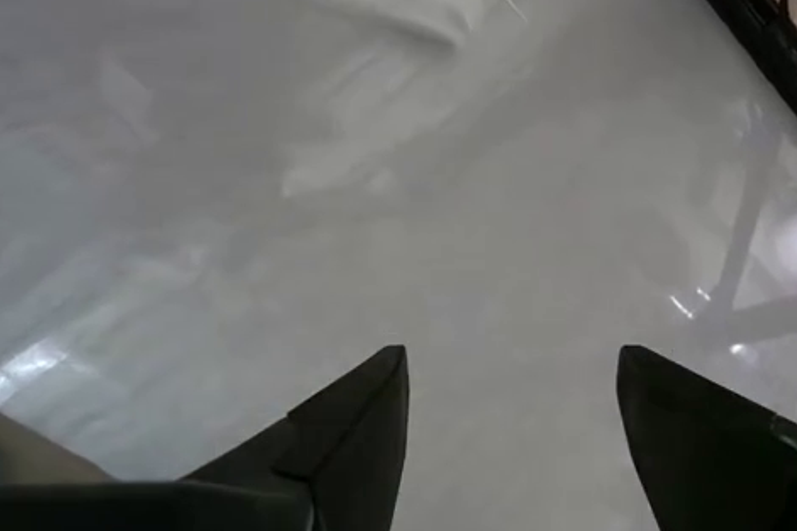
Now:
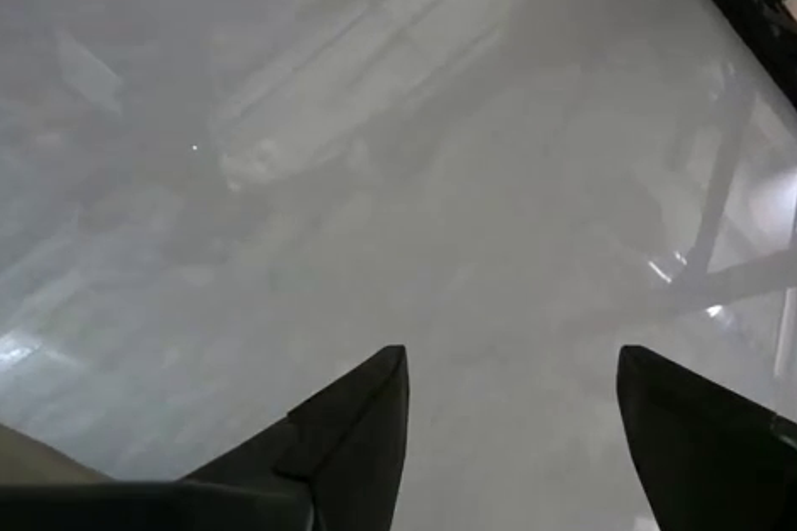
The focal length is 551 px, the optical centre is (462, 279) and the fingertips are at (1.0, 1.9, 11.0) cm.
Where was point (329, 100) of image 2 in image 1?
[355, 128]
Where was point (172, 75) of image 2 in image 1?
[206, 101]
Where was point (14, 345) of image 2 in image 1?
[41, 355]
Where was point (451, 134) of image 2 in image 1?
[476, 165]
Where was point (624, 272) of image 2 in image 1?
[646, 306]
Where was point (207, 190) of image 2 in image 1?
[232, 210]
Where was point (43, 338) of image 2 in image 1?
[69, 350]
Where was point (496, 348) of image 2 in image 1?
[515, 375]
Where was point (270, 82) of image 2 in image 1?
[298, 108]
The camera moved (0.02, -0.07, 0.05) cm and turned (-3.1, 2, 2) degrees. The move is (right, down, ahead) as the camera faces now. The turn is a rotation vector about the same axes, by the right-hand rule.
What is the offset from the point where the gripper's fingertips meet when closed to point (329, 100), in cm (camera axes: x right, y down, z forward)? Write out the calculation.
Same point in image 1: (355, 128)
Lens distortion: small
Without the rotation = (355, 128) rotated by (3.1, -2, -2) degrees = (327, 98)
Shift in x = 327 - 329 = -2 px, too small to triangulate
Depth ≈ 23.5 cm
Right of the camera = (x - centre x) × depth / focal length = (329 - 462) × 23.5 / 551 = -5.7 cm
Down from the camera = (y - centre y) × depth / focal length = (100 - 279) × 23.5 / 551 = -7.6 cm
From the fingertips = (right, down, depth) - fingertips = (-5.7, -7.6, 23.5) - (1.0, 1.9, 11.0) = (-6.7, -9.5, 12.5) cm
Between the fingers? no
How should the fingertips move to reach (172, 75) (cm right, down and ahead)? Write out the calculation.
Same point in image 1: (206, 101)
Lens distortion: small
Without the rotation = (206, 101) rotated by (3.1, -2, -2) degrees = (170, 74)
Shift in x = 170 - 172 = -2 px, too small to triangulate
Depth ≈ 20.1 cm
Right of the camera = (x - centre x) × depth / focal length = (172 - 462) × 20.1 / 551 = -10.6 cm
Down from the camera = (y - centre y) × depth / focal length = (75 - 279) × 20.1 / 551 = -7.4 cm
From the fingertips = (right, down, depth) - fingertips = (-10.6, -7.4, 20.1) - (1.0, 1.9, 11.0) = (-11.6, -9.3, 9.1) cm
Between the fingers? no
